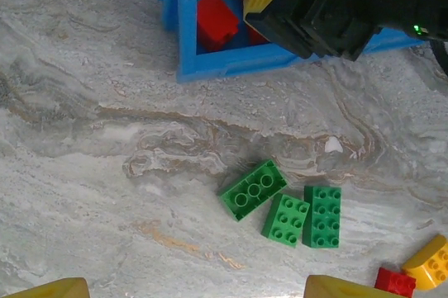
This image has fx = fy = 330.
[request] Is it accurate to tell a viewer of this photo that the red block located at (x=395, y=283) sits on the right side of the red lego located at (x=218, y=23)? Return JSON.
[reply] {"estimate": "yes"}
[request] If the red lego located at (x=218, y=23) tows the red block located at (x=395, y=283) behind it, which way is the pair heading in the image, right or left? Return JSON.
[reply] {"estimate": "left"}
[request] If the gripper's lateral error is its position minus the green brick located at (x=259, y=185)'s, with rightward positive in the camera view, is that error positive or negative? Return JSON.
[reply] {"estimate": "negative"}
